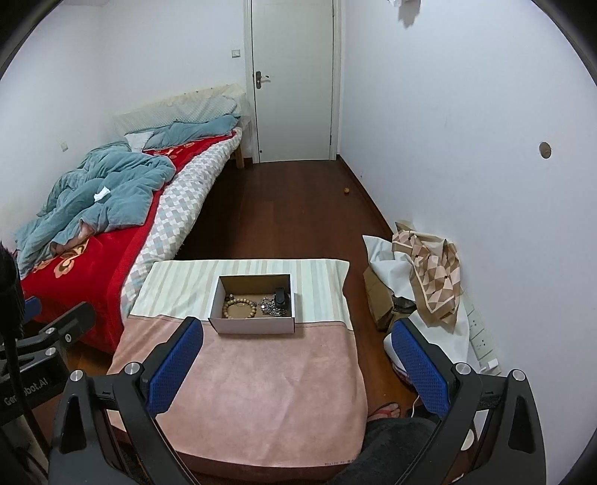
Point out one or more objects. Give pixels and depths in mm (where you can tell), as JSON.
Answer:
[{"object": "brown patterned scarf", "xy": [433, 276], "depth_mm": 769}, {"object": "bench", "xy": [242, 392], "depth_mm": 390}, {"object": "silver chain", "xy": [270, 308]}, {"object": "floor", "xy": [290, 209], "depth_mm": 1685}, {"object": "white door", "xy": [292, 82], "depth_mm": 1820}]

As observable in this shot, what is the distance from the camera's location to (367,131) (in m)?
1.518

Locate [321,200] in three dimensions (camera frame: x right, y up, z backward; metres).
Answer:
(0.197, 0.421, -1.784)

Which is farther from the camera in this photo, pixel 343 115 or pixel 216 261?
pixel 343 115

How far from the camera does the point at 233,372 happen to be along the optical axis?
42.2 cm

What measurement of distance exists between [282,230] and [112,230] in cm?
103.4

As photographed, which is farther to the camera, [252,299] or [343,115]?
[343,115]

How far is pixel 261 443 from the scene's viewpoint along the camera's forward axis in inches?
12.29

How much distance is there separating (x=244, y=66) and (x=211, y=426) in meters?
2.522

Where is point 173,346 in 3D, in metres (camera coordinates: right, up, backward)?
(-0.052, -0.039, -0.081)

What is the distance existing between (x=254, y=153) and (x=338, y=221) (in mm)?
1380

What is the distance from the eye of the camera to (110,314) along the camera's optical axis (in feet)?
1.622

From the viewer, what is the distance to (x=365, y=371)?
81.3 cm

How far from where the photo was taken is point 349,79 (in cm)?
161.1

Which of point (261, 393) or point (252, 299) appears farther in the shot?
point (252, 299)

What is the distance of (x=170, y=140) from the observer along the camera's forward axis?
1665mm

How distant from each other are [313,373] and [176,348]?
0.409m

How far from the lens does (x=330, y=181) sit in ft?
6.722
